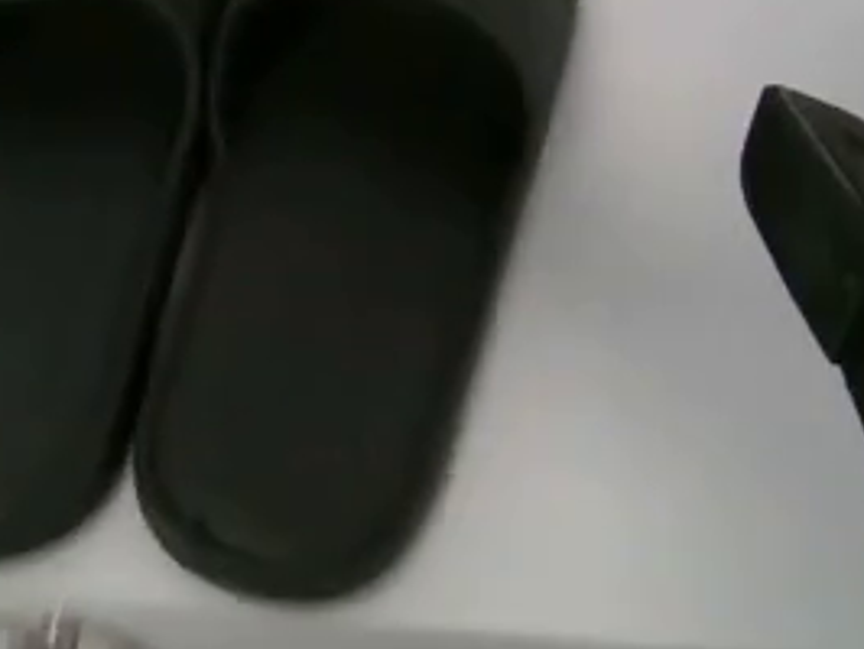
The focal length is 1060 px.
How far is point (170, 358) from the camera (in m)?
0.288
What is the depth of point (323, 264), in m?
0.293
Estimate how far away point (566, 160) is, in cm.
31.9
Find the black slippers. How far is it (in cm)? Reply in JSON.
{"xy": [222, 176], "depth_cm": 30.5}
